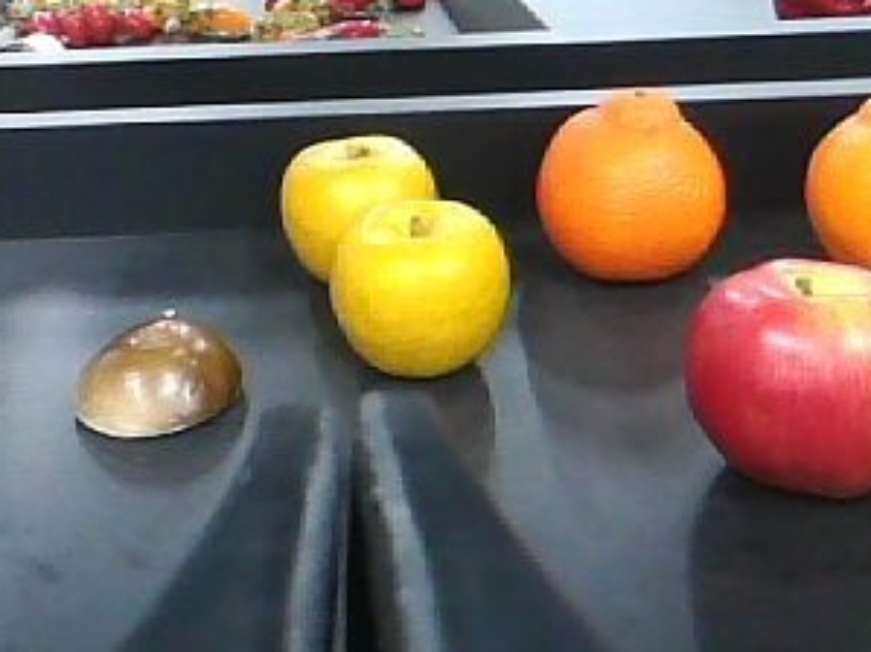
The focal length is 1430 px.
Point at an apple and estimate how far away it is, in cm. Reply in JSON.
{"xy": [817, 371], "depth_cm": 54.2}
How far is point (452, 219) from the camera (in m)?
0.672
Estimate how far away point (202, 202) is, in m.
0.825
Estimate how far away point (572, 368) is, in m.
0.676
